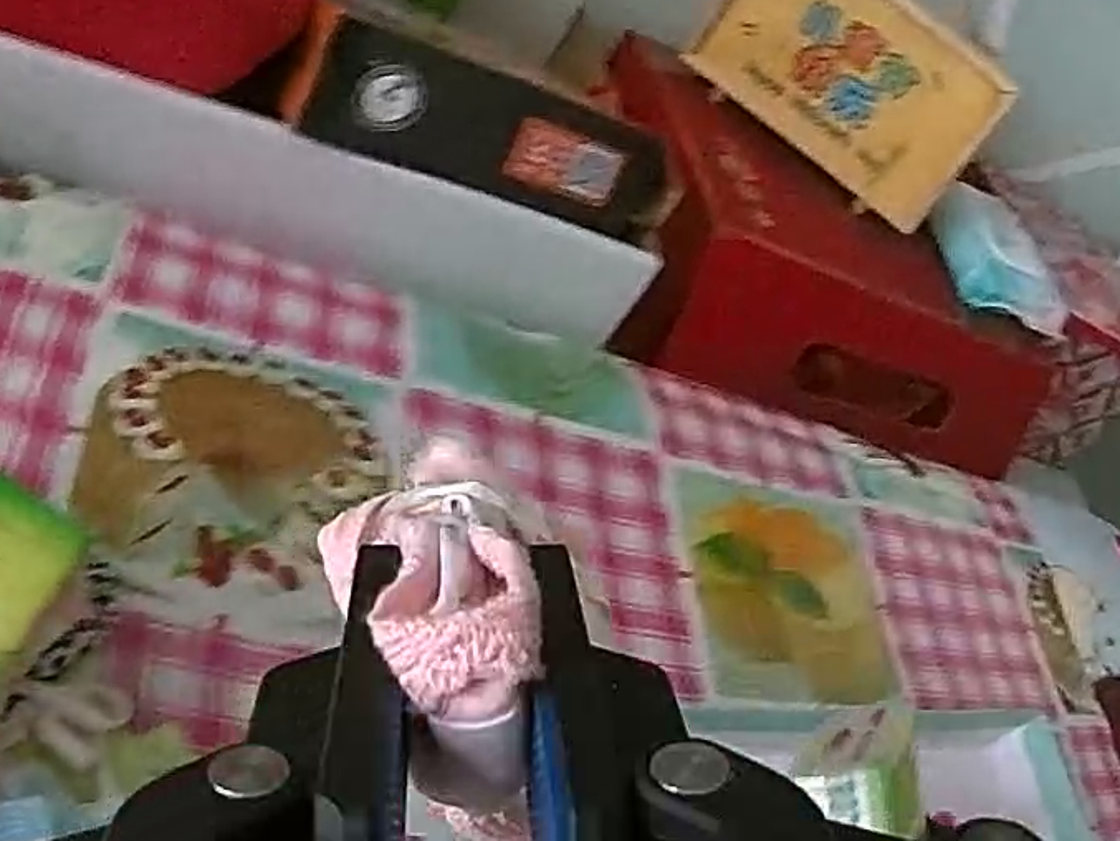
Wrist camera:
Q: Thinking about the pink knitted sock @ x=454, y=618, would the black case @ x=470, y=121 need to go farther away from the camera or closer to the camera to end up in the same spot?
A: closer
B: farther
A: A
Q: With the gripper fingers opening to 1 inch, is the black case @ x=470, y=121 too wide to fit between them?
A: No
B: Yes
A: B
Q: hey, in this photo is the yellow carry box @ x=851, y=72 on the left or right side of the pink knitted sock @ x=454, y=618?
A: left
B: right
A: B
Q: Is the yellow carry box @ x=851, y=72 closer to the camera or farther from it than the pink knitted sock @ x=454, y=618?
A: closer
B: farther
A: B
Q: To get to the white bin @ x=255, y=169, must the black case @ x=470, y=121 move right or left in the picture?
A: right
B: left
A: B
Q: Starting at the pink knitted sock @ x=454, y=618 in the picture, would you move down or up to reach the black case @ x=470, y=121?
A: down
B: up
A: B
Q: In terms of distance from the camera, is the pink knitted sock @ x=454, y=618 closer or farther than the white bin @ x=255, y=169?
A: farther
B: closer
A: B
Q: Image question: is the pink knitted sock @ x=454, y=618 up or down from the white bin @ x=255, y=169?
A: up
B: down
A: B
